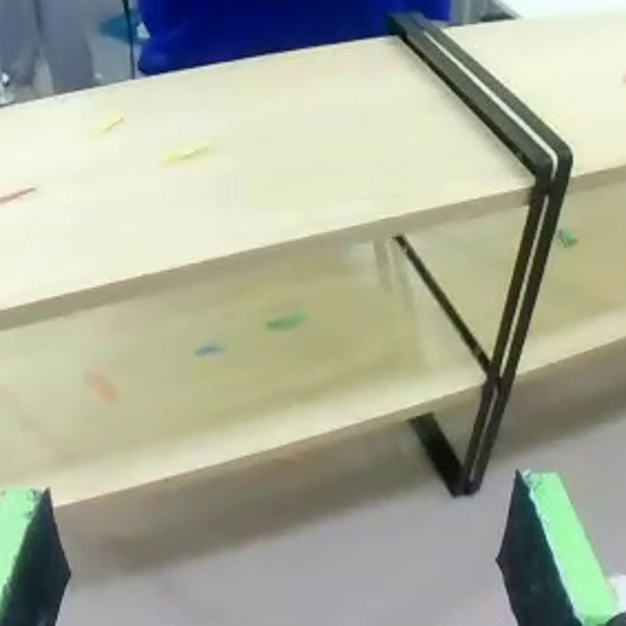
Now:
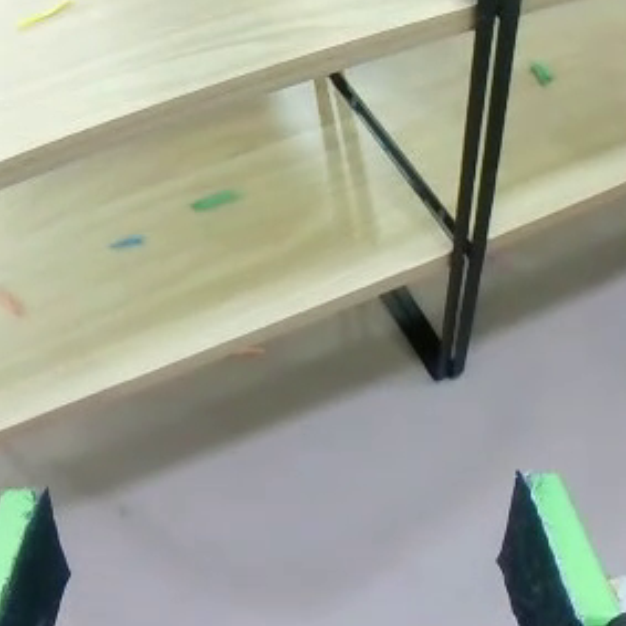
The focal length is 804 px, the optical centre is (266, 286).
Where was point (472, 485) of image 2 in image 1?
[480, 587]
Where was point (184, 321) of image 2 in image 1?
[257, 422]
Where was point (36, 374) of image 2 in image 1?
[124, 454]
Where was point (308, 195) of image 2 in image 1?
[365, 326]
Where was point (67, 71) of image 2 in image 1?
[208, 204]
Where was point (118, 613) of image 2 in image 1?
out of view
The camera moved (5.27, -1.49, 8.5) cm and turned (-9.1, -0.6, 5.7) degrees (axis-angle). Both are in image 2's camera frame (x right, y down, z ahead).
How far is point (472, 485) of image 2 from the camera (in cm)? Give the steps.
Match in image 1: (480, 587)
Lens distortion: too large to triangulate
Depth ≈ 55.8 cm
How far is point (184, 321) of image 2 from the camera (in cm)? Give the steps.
Match in image 1: (257, 422)
Lens distortion: small
Without the rotation = (257, 422) rotated by (9.1, 0.6, -5.7) degrees = (273, 293)
Shift in x = 273 - 184 = 89 px
Pixels from centre = 273 - 266 = 7 px
Depth = (focal length * move right - pixels from centre * move ahead) / shift = (804 * 5.27 - 7 * 8.5) / 89 = (4237.08 - 59.5) / 89 = 4177.58 / 89 = 46.9 cm
